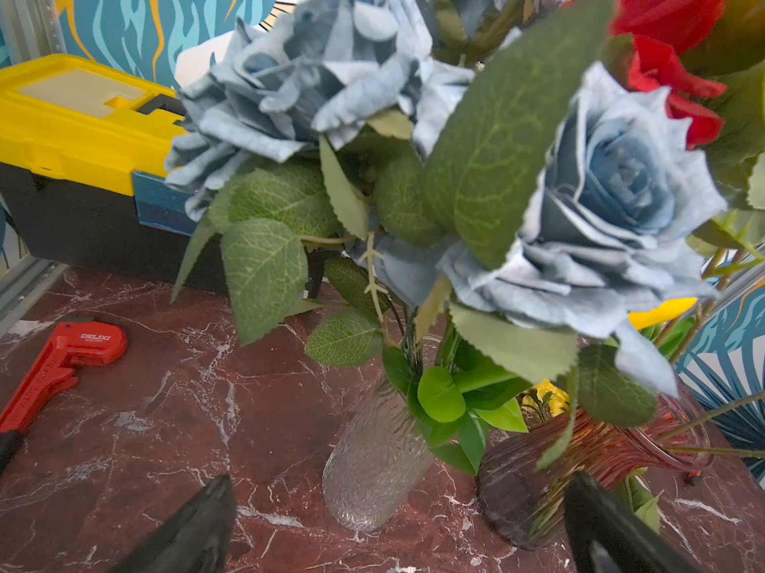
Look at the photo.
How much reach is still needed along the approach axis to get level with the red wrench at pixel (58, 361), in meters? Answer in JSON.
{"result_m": 0.194}
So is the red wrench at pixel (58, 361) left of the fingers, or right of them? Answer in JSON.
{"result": "left"}
